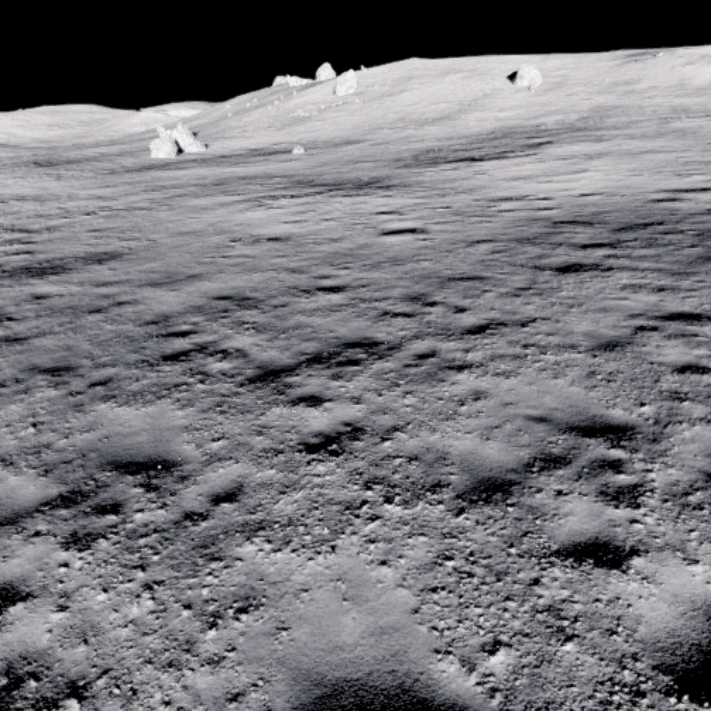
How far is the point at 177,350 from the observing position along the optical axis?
885 cm

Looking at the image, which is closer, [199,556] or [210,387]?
[199,556]

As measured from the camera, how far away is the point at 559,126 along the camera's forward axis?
38.2 m

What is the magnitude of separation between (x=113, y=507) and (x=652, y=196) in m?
19.8

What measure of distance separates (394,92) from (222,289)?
58699mm

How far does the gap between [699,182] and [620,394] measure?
1737 centimetres

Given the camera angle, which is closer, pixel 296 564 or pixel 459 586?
pixel 459 586

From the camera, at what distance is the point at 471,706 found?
3440 mm

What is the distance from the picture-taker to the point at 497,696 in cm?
348

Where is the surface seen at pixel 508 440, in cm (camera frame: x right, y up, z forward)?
(194, -107, 587)

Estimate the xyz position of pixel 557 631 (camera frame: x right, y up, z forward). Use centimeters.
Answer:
(164, -223, 385)

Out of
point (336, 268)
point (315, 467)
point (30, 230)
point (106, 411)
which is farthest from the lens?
point (30, 230)

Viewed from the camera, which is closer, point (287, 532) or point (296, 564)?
point (296, 564)

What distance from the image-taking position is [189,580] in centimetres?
447

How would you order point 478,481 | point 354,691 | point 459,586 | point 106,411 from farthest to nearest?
point 106,411
point 478,481
point 459,586
point 354,691

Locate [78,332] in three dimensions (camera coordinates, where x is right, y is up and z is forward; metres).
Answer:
(-6.27, 0.55, 10.04)

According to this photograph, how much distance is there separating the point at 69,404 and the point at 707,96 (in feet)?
191

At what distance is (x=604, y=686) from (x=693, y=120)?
44.1 m

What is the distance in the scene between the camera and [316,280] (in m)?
11.9

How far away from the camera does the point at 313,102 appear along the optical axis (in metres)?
62.4

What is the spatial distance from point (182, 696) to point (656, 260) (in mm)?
12551

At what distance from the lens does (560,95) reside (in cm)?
5018

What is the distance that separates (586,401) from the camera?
6460 mm
